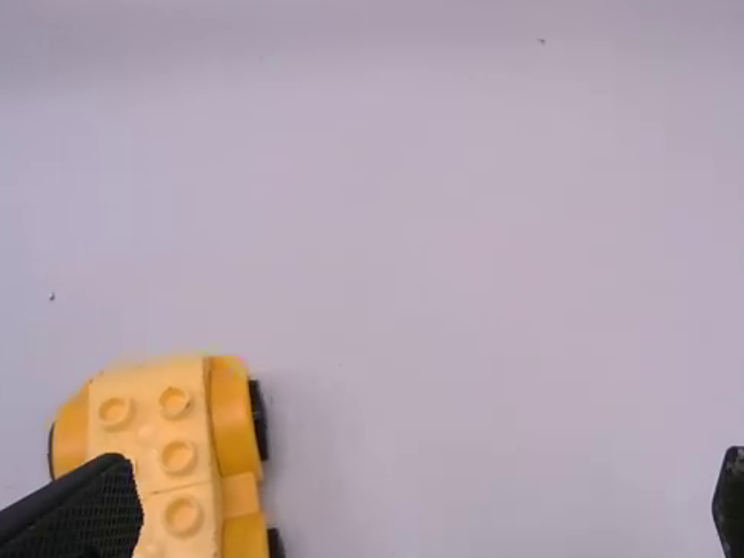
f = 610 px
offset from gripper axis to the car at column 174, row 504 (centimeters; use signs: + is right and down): (-6.4, 5.1)
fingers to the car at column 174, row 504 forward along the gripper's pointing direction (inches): 1.6
